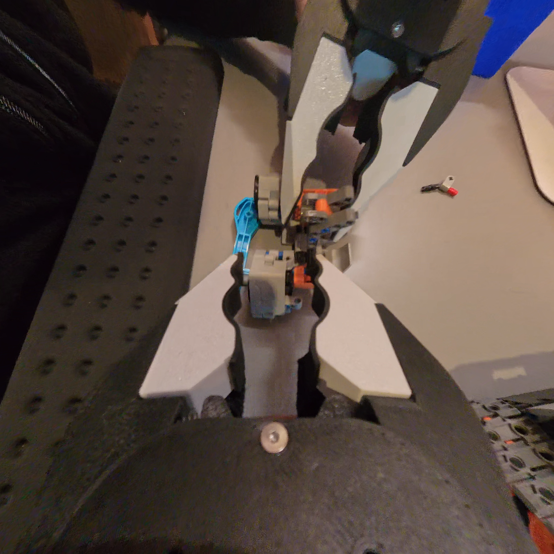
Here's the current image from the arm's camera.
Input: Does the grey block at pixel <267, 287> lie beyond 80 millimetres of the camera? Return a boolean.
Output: True
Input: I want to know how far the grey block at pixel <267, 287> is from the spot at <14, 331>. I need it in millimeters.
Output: About 172 millimetres.
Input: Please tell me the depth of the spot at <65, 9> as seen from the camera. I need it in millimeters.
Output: About 200 millimetres.
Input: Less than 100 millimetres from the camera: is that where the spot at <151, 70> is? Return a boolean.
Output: False
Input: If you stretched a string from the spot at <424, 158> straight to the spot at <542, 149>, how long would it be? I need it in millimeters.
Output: About 133 millimetres.
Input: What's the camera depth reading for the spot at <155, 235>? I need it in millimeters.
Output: About 182 millimetres.
